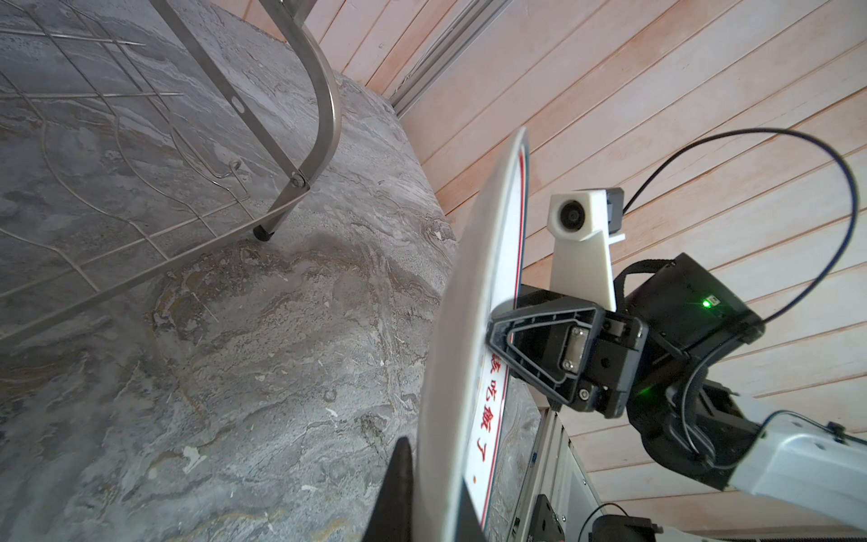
Operator: how far up or down should you move the gripper, in its own frame, to line up on the rack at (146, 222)? (Unit: inches) Roughly is fine. Format: JSON Count down as positive.
Robot: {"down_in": -1}
